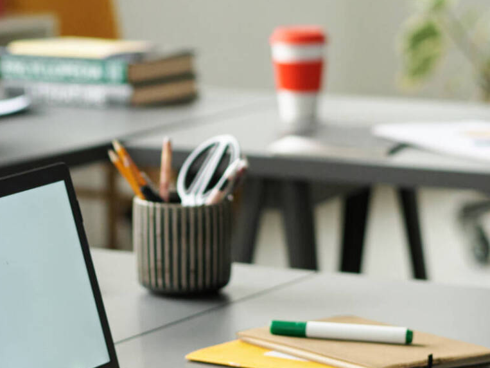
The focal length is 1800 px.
How long is the red coffee cup near (297,74)?
Answer: around 0.5 feet
Compare the red coffee cup near (297,74) with the marker near (343,331): which one is closer to the camera?
Answer: the marker
The marker near (343,331) — real length?
Answer: around 0.4 feet
